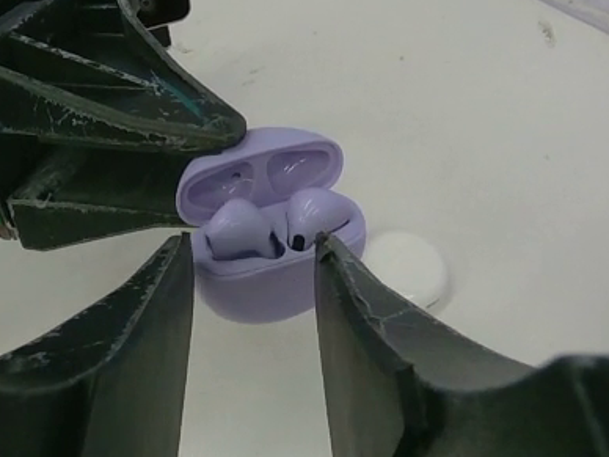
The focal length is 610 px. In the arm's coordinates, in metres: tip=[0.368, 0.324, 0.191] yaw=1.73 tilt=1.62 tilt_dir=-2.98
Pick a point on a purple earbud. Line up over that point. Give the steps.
Purple earbud: pixel (316, 209)
Spot straight below the gripper: (254, 264)
Error right in the picture ≈ 0.017 m
Error up in the picture ≈ 0.015 m
Picture right, in the arm's axes = (cos(yaw), sin(yaw)) = (cos(1.73), sin(1.73)) = (-0.159, 0.987)
Picture up, in the arm's axes = (-sin(yaw), cos(yaw)) = (-0.987, -0.159)
Move = error right · picture right + error up · picture up = 0.017 · (-0.159, 0.987) + 0.015 · (-0.987, -0.159) = (-0.018, 0.014) m
Goal = tip + move = (0.368, 0.324) + (-0.018, 0.014) = (0.350, 0.338) m
Length of the move = √((-0.018)² + 0.014²) = 0.023 m
Lined up before the move (within 0.02 m)? 0.023 ≥ 0.02, so no
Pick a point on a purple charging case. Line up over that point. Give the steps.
Purple charging case: pixel (278, 162)
Spot straight below the gripper: (254, 264)
Error right in the picture ≈ 0.006 m
Error up in the picture ≈ 0.027 m
Picture right, in the arm's axes = (cos(yaw), sin(yaw)) = (cos(1.73), sin(1.73)) = (-0.159, 0.987)
Picture up, in the arm's axes = (-sin(yaw), cos(yaw)) = (-0.987, -0.159)
Move = error right · picture right + error up · picture up = 0.006 · (-0.159, 0.987) + 0.027 · (-0.987, -0.159) = (-0.028, 0.002) m
Goal = tip + move = (0.368, 0.324) + (-0.028, 0.002) = (0.340, 0.326) m
Length of the move = √((-0.028)² + 0.002²) = 0.028 m
Lined up before the move (within 0.02 m)? 0.028 ≥ 0.02, so no
